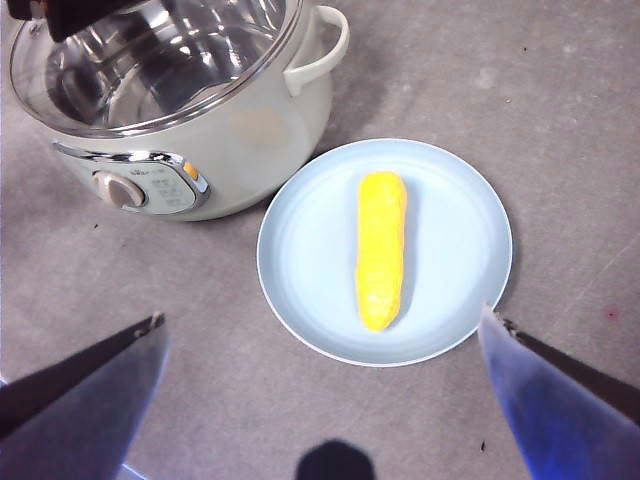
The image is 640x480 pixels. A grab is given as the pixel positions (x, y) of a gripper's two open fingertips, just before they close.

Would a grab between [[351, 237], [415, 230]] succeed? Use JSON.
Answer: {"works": true}

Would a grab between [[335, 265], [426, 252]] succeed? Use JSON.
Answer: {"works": true}

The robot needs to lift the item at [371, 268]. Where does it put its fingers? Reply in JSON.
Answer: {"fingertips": [[347, 256], [417, 256]]}

